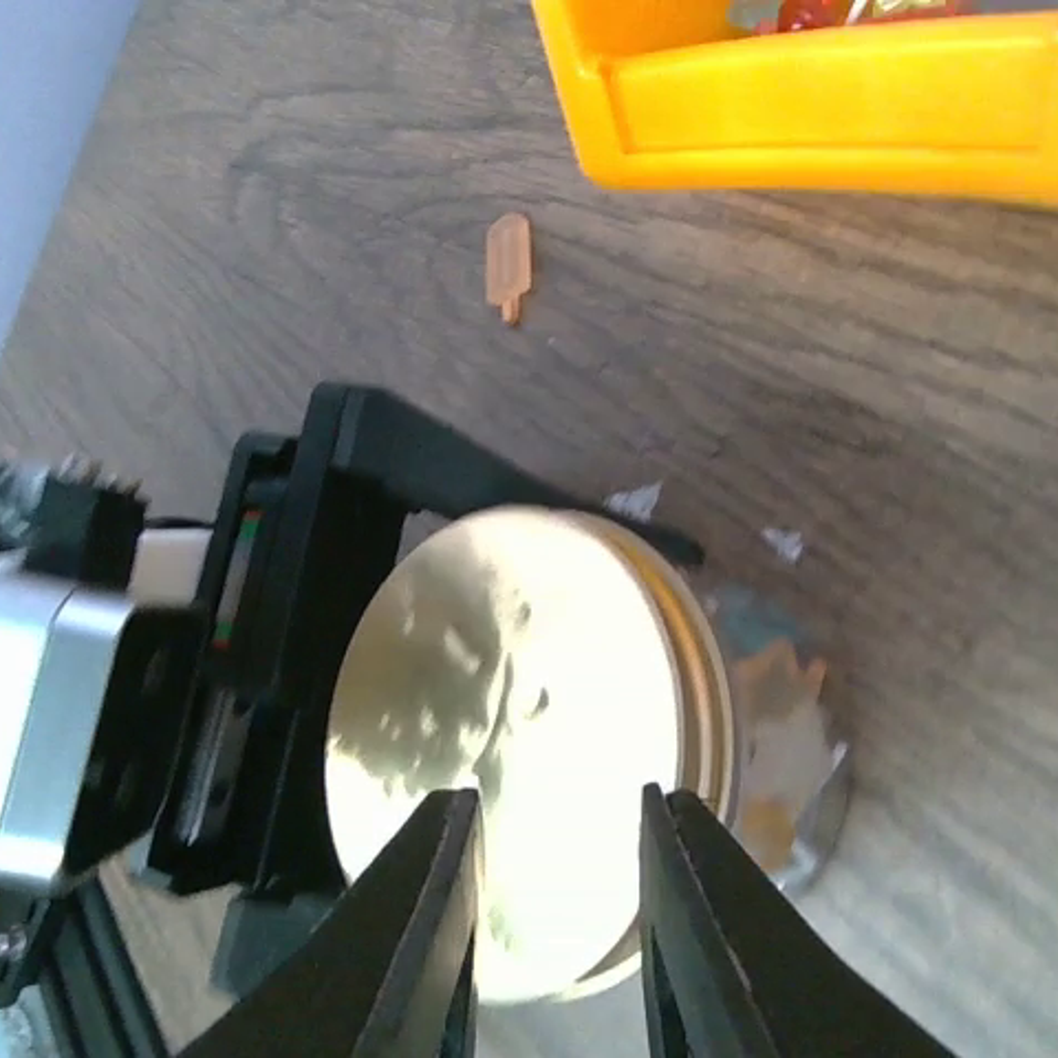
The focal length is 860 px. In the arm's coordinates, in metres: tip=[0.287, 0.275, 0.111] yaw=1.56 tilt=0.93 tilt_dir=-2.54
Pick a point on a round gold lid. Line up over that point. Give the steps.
Round gold lid: at (508, 673)
Spot straight below the gripper: (865, 810)
Gap right in the image: about -0.037 m
Gap up in the image: about 0.024 m
Image right, in the arm's axes = (cos(yaw), sin(yaw)) = (cos(1.56), sin(1.56)) = (0.011, 1.000)
Image up, in the arm's axes = (-sin(yaw), cos(yaw)) = (-1.000, 0.011)
Move = gap right * image right + gap up * image up = -0.037 * (0.011, 1.000) + 0.024 * (-1.000, 0.011) = (-0.024, -0.037) m
Target = tip + move = (0.287, 0.275) + (-0.024, -0.037) = (0.263, 0.238) m
Length of the move = sqrt((-0.024)^2 + (-0.037)^2) = 0.044 m
Lined up before moving (within 0.02 m)? 0.044 >= 0.02, so no
